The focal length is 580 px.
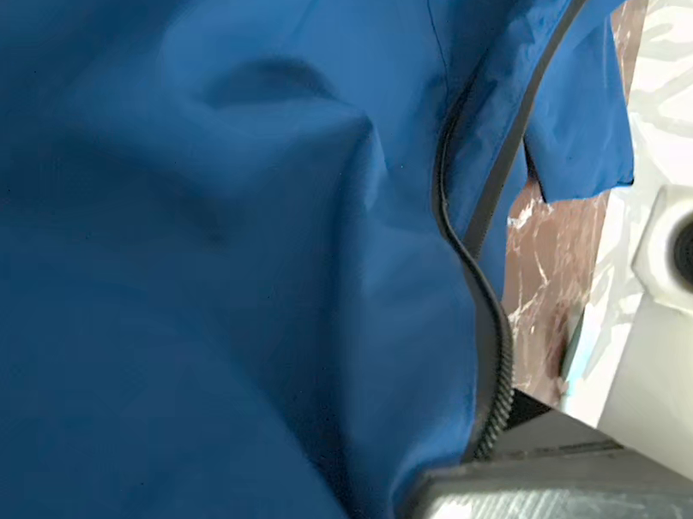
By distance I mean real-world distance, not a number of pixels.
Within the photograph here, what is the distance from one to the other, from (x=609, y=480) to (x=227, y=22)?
0.147 m

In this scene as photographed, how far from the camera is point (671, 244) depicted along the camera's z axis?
15.2cm

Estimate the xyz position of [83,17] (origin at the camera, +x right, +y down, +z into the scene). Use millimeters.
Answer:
(-60, -53, 147)

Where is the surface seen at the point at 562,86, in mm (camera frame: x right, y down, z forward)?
(164, -122, 420)

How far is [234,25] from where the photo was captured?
17.0 cm

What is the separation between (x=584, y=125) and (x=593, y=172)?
0.040 metres

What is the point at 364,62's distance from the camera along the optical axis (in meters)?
0.225

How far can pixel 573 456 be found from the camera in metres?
0.124

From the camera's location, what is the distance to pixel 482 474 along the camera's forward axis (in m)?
0.100

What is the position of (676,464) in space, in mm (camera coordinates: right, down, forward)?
(93, 54, 150)

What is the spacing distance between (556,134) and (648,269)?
295 millimetres

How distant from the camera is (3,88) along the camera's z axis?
0.136 metres

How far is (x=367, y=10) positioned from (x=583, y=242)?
479mm

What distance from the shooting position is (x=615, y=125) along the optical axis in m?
0.469

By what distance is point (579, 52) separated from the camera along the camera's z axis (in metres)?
0.421

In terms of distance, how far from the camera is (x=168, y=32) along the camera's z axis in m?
0.153
